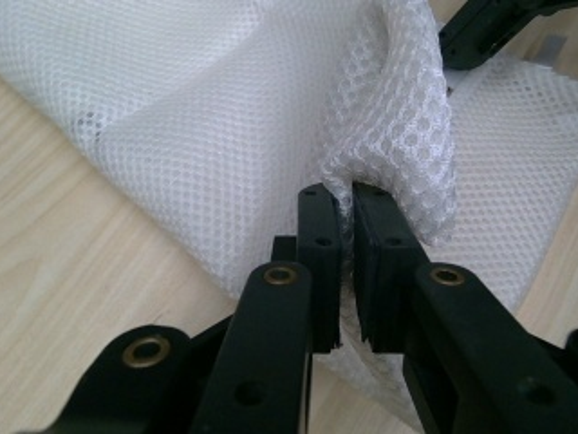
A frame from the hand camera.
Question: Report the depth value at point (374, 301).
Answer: The depth is 0.082 m.

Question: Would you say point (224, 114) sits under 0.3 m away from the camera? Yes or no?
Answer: Yes.

